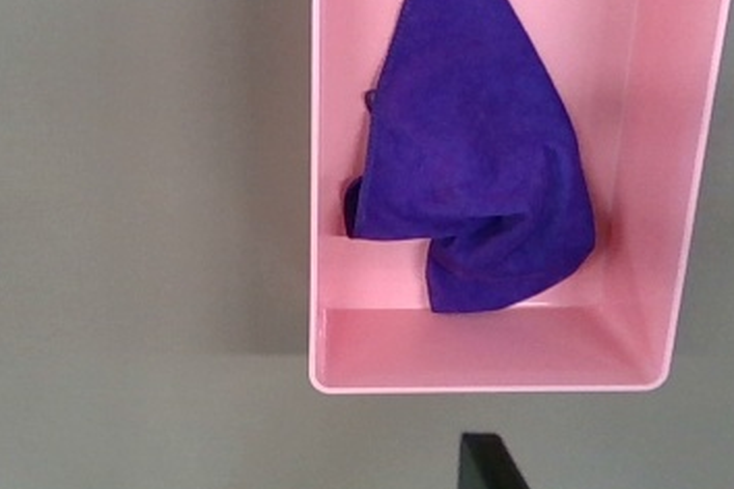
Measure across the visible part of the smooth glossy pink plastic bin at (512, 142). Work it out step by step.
True size ≈ 25.4 cm
Edge pixels: (314, 140), (703, 144)
Size in the image = √((703 - 314)² + (144 - 140)²) = 389 px
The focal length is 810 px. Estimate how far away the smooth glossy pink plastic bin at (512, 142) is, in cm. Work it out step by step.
Depth = focal length × true size / size in the image = 810 × 25.4 / 389 = 52.9 cm
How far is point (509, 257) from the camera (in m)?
0.568
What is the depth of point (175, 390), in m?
0.651
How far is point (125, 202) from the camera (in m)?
0.600
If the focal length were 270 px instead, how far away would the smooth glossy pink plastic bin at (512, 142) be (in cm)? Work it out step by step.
Depth = focal length × true size / size in the image = 270 × 25.4 / 389 = 17.6 cm
